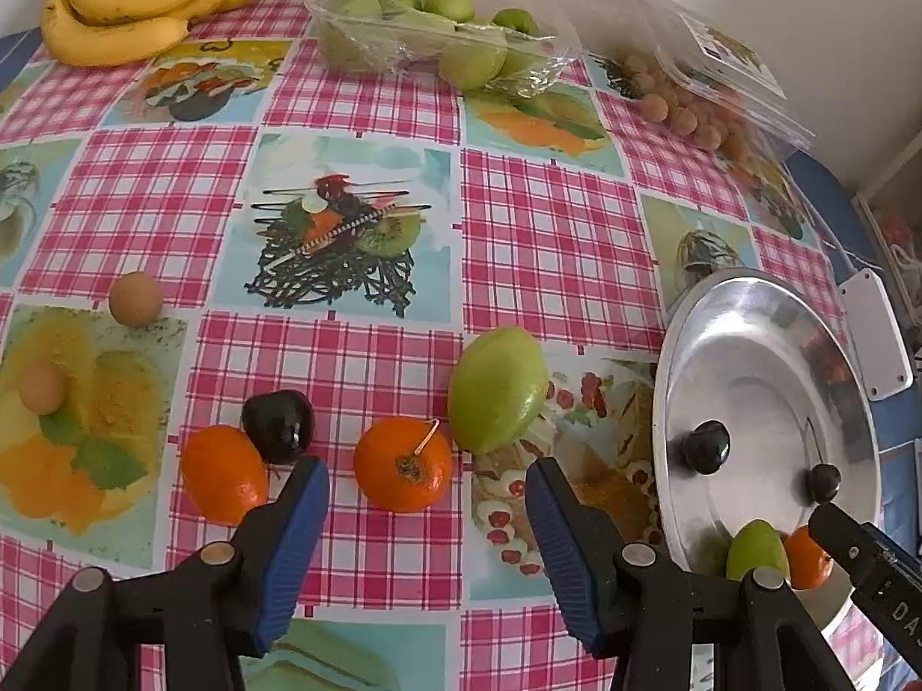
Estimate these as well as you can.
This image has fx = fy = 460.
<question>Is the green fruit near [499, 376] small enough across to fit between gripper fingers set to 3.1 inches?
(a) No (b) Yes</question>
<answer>b</answer>
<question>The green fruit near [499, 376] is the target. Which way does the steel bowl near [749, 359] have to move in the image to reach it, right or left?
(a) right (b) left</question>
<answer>b</answer>
